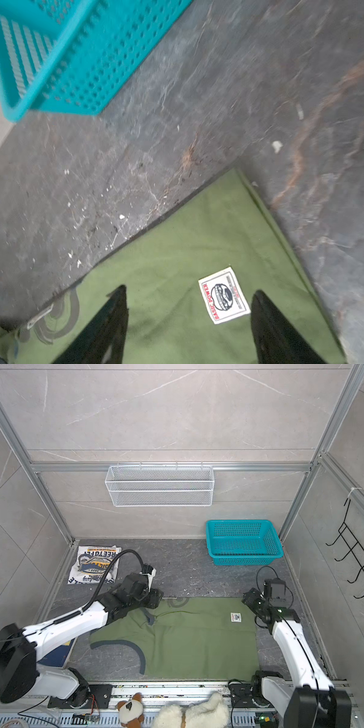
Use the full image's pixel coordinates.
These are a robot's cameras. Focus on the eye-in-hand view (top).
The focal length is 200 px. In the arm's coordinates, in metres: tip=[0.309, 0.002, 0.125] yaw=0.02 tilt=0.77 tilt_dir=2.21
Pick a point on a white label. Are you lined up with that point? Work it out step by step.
White label: pixel (224, 295)
Going straight down, the gripper lands at: (248, 253)
Gap right in the image: about -0.026 m
Gap up in the image: about -0.038 m
Image right, in the arm's axes = (cos(yaw), sin(yaw)) = (cos(0.02), sin(0.02)) = (1.000, 0.020)
Image up, in the arm's axes = (-sin(yaw), cos(yaw)) = (-0.020, 1.000)
Move = gap right * image right + gap up * image up = -0.026 * (1.000, 0.020) + (-0.038) * (-0.020, 1.000) = (-0.025, -0.039) m
Goal = tip + move = (0.309, 0.002) + (-0.025, -0.039) = (0.284, -0.037) m
Length of the move = sqrt((-0.025)^2 + (-0.039)^2) = 0.046 m
Lined up (within 0.02 m)? 0.046 >= 0.02, so no
